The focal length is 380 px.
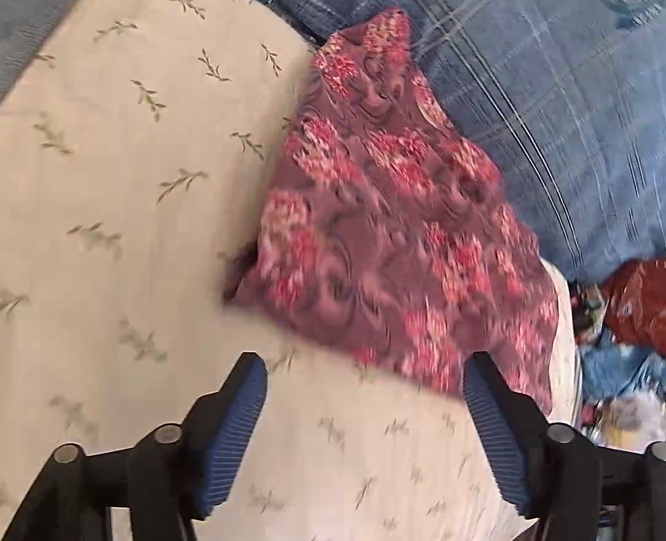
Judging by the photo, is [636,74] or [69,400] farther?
[636,74]

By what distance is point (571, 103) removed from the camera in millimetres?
357

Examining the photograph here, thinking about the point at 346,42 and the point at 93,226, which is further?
the point at 346,42

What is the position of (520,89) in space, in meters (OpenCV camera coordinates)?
(0.204, -0.201, 0.350)

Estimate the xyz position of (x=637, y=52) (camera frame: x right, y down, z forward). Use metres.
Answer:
(0.343, -0.252, 0.276)

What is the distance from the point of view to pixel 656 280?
0.625 metres

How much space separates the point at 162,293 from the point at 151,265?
0.013 metres

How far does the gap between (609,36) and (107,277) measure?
18.97 inches

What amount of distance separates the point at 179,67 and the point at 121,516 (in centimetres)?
22.1

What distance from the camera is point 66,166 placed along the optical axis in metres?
0.127

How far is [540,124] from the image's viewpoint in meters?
0.388

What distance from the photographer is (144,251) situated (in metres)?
0.149

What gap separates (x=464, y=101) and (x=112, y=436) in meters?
0.419

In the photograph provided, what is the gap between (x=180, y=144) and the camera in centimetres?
16.7

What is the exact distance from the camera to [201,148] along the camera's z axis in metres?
0.175

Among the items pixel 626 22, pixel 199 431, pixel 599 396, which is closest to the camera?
pixel 199 431

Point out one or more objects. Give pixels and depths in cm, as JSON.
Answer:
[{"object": "blue plaid pillow", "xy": [505, 18], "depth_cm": 27.8}, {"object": "cream leaf-print sheet", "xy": [94, 202], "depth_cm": 13.6}]

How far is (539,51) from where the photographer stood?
0.305 meters
